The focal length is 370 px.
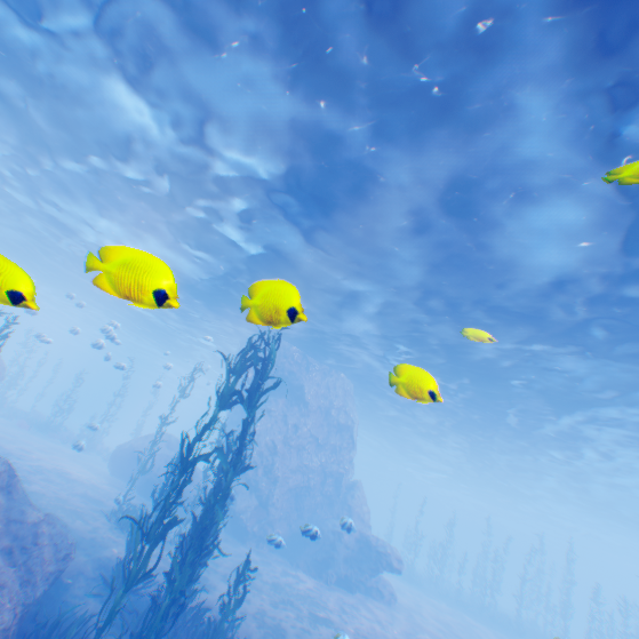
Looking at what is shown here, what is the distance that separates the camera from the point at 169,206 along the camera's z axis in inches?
647

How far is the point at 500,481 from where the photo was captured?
4279cm

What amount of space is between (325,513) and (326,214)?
785 inches

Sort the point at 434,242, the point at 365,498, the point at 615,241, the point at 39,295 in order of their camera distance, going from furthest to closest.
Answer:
1. the point at 39,295
2. the point at 365,498
3. the point at 434,242
4. the point at 615,241

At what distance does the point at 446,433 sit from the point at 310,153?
29102 millimetres

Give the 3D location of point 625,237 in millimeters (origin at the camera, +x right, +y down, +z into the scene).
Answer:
(7961, -2123, 9904)

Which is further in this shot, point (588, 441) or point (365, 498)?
point (365, 498)

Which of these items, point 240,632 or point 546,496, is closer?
point 240,632

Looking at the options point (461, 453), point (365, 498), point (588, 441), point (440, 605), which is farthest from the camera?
point (461, 453)

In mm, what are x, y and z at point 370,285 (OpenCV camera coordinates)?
(2217, -1474, 16195)

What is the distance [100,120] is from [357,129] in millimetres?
9686

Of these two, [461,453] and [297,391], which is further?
[461,453]

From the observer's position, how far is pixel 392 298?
1654cm

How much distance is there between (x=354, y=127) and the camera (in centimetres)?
987

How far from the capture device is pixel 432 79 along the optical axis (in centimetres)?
823

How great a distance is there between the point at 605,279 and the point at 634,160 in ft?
13.8

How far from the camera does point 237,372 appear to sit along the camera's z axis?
9.78 meters

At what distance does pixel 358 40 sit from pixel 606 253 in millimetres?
8613

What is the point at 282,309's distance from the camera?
349cm

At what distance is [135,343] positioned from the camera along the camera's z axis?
51020mm

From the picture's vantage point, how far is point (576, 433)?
73.4 feet

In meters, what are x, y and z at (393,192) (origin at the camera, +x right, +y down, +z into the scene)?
(2.22, -3.82, 11.30)

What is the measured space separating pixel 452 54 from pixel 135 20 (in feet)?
25.8
